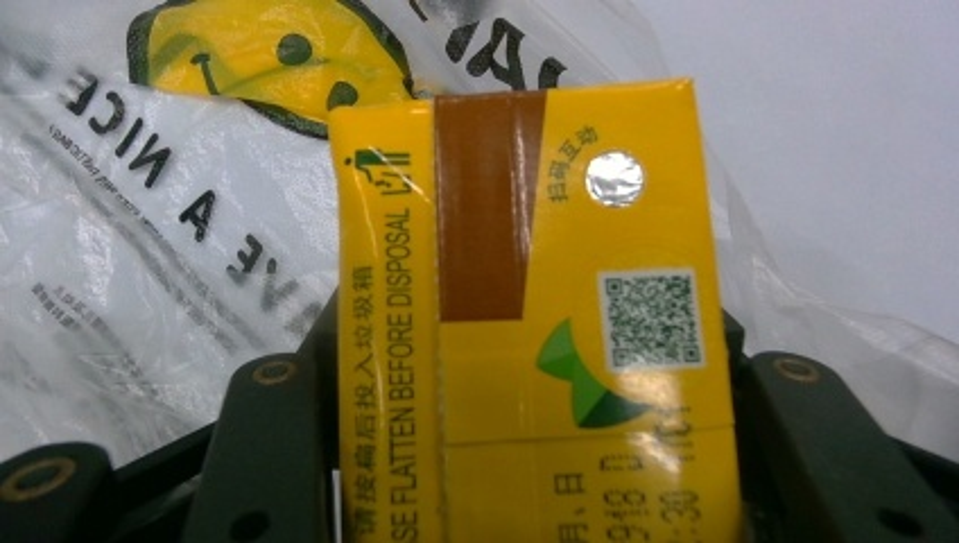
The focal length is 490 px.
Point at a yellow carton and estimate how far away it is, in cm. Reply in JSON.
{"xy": [537, 406], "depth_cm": 6.5}
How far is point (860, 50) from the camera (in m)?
0.163
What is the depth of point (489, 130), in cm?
6.8
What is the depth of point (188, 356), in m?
0.150
